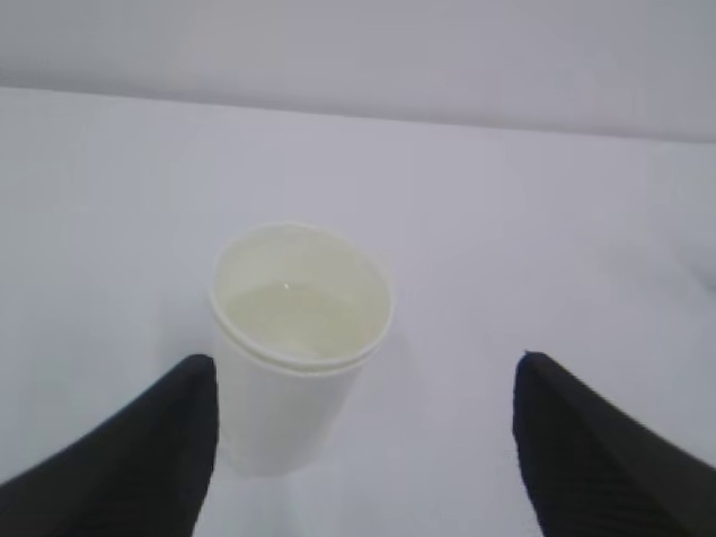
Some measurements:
Does point 497,158 appear deeper in the image than point 686,411? Return a boolean.
True
Does point 398,376 appear deeper in the image than point 537,99? Return a boolean.
False
Does point 518,41 appear deeper in the image than point 174,199? Return a boolean.
True
depth from camera for point 290,50
(Unit: cm) Round it.
About 48 cm
Let me check the distance from point 398,376 to point 174,199. (Unit: cm) Round it.
About 17 cm
